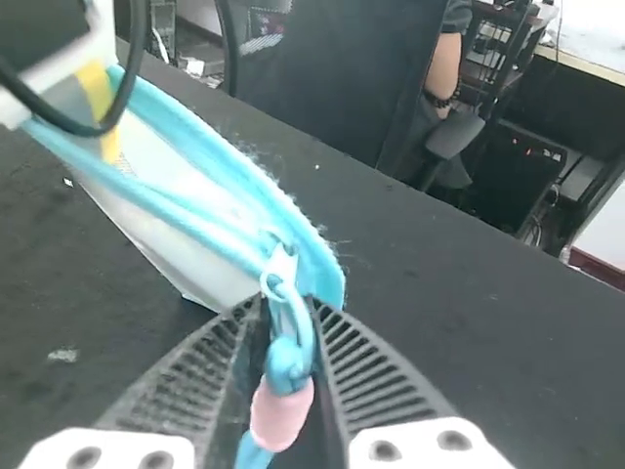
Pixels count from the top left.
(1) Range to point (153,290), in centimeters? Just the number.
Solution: 31.8
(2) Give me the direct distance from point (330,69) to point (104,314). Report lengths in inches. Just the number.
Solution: 20.4
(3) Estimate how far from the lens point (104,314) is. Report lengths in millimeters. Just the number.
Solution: 297
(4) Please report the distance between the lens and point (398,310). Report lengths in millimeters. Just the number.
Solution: 348
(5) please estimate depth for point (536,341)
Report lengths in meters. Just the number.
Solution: 0.352
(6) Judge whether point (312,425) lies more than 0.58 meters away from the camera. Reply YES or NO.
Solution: NO
